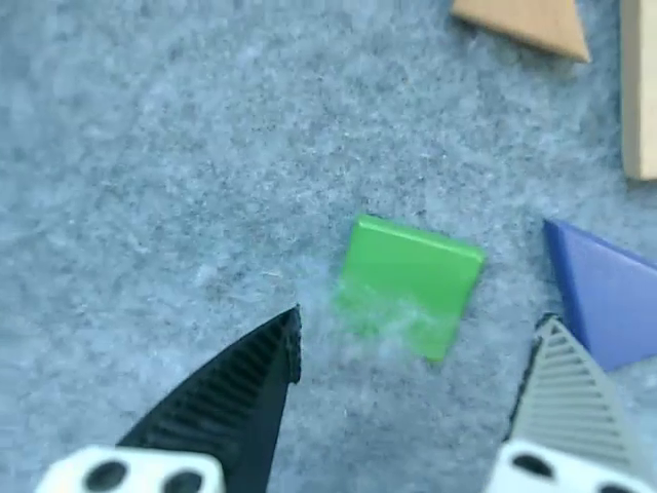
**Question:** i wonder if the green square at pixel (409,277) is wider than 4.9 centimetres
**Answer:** no

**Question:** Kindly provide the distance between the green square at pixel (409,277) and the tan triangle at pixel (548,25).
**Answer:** approx 6.7 centimetres

